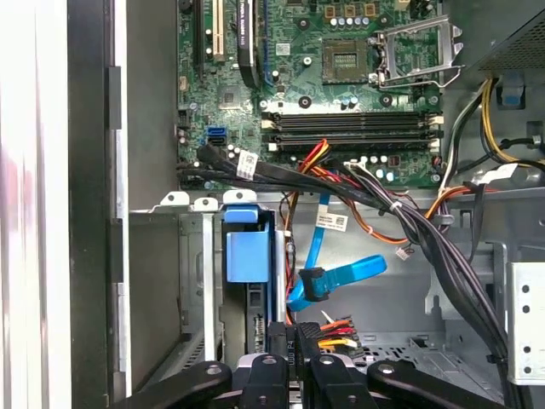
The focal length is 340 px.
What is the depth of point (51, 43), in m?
0.349
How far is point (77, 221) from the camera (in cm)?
16.3
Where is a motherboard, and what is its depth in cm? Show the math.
Pixel: (281, 76)
Edge pixels: (178, 93), (439, 93)
Apparent size = 439 - 178 = 261 px
Physical size ~ 24.5 cm
Distance from the camera = focal length * physical size / apparent size = 340 * 24.5 / 261 = 31.9 cm
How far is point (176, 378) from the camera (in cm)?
10.1
